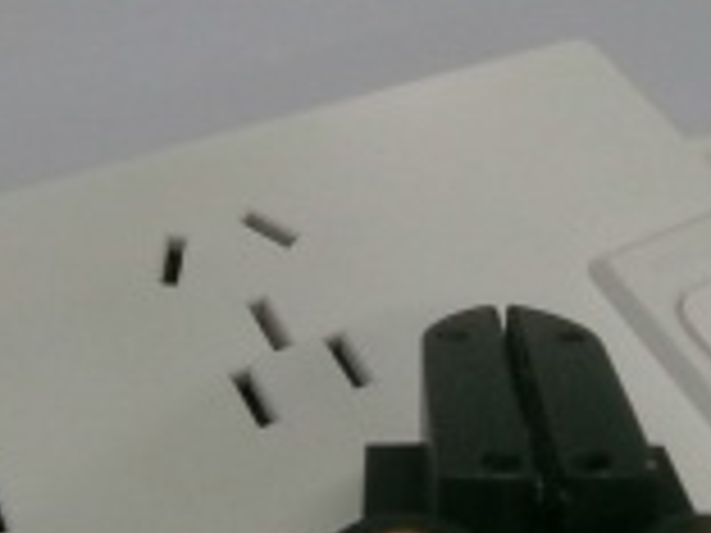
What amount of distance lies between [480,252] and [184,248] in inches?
1.57

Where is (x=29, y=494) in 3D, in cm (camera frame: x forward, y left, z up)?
(10.7, 3.5, -2.5)

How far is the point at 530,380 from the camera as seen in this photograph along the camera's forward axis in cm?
9.1

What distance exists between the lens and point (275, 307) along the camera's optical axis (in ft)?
0.415

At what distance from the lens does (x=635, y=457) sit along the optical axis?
7.8 centimetres

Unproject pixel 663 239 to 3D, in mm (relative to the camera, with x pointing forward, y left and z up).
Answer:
(140, -44, 4)

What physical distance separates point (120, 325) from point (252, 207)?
0.085ft

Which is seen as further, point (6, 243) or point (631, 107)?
point (631, 107)

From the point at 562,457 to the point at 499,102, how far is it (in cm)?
9.0

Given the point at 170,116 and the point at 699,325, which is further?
the point at 170,116

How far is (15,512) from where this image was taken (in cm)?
10.5

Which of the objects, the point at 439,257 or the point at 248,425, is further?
the point at 439,257

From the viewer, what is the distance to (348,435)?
116 mm

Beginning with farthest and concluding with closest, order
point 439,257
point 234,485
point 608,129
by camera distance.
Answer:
point 608,129
point 439,257
point 234,485

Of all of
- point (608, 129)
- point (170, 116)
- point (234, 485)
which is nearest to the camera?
point (234, 485)

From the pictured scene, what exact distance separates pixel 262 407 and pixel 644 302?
0.053 metres

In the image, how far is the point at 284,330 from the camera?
0.125 m

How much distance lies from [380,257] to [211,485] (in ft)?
0.132

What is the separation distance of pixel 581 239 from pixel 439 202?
0.068 feet

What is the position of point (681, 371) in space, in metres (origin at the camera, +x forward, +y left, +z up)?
(0.126, -0.042, -0.014)

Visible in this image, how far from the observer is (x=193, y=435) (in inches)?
4.48

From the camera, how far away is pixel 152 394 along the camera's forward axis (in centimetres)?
11.6

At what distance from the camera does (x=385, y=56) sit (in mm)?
201
